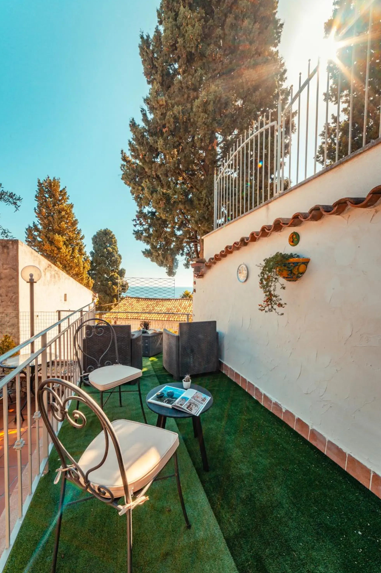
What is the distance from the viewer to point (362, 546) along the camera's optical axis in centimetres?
130

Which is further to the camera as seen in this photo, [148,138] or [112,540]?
[148,138]

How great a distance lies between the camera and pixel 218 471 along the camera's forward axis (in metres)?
1.81

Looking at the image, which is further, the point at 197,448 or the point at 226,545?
the point at 197,448

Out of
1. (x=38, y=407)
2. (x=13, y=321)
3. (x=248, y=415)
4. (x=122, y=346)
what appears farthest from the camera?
(x=13, y=321)

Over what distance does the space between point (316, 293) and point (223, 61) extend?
7297 millimetres

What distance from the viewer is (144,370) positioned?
4025 mm

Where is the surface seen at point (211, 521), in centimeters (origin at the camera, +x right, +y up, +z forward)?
(13, -140, 142)

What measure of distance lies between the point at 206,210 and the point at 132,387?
5029 millimetres

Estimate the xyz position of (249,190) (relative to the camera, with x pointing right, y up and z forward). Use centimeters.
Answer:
(88, 143, 354)

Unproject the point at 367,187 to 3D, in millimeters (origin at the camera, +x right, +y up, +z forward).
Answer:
(1266, 704, 1691)

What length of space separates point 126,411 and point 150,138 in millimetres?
7170

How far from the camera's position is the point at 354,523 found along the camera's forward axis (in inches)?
56.2

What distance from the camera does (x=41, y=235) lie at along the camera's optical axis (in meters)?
13.7

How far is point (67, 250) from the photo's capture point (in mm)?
13606

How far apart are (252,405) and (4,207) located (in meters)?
5.38

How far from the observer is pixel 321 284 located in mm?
2089

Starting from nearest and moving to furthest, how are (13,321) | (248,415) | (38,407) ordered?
(38,407) < (248,415) < (13,321)

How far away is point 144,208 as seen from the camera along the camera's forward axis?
7.83m

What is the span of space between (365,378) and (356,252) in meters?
0.91

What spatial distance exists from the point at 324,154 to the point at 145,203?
6.12 m

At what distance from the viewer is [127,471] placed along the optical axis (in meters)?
1.12
